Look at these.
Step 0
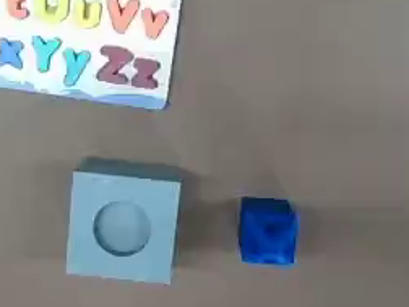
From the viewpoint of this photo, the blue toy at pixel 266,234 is 540 millimeters away.
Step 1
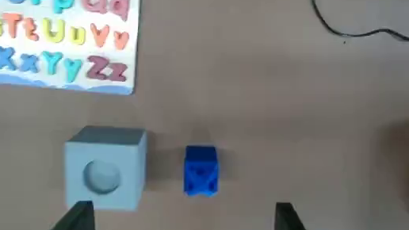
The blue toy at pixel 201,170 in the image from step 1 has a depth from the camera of 403 millimeters.
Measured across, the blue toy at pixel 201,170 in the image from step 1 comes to 47 millimeters.
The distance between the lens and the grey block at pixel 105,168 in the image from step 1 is 400 millimeters.
